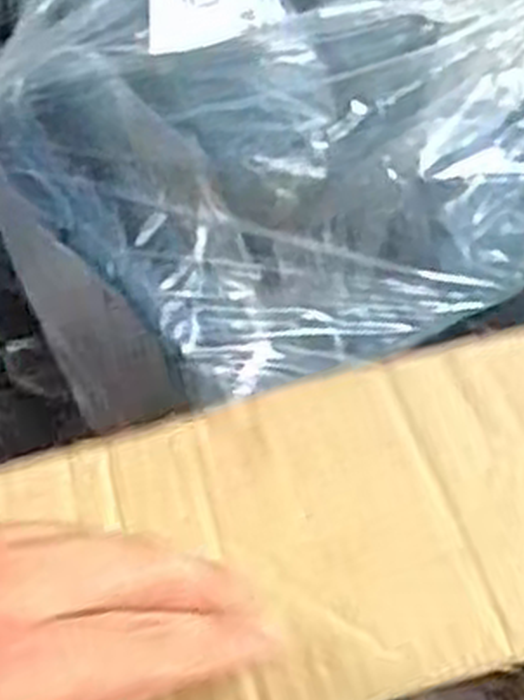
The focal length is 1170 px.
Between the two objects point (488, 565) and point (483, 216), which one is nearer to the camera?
point (488, 565)

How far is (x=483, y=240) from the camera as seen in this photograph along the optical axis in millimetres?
630

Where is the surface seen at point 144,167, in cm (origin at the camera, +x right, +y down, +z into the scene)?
(-6.2, -9.6, 61.2)

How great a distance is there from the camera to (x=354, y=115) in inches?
23.82

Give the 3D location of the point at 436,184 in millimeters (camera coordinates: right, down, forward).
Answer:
(91, -86, 606)

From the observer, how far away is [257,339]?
632 millimetres

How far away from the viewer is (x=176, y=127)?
60.5cm

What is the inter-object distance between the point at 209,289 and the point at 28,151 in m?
0.121

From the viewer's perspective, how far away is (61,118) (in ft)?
2.016

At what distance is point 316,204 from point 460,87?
9.8cm

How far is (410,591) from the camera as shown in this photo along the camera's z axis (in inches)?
14.89

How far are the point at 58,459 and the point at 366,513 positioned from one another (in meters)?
0.116

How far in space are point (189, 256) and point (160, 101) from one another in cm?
8.3

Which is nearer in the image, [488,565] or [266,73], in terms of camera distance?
[488,565]

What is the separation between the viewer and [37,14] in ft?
2.171

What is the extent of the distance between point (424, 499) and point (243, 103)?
0.934 ft

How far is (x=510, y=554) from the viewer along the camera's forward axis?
1.248 feet

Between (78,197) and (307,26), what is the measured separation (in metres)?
0.151

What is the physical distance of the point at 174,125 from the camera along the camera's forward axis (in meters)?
0.604

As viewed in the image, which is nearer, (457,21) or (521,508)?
(521,508)

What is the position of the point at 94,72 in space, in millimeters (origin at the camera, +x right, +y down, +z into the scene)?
(-89, -146, 610)
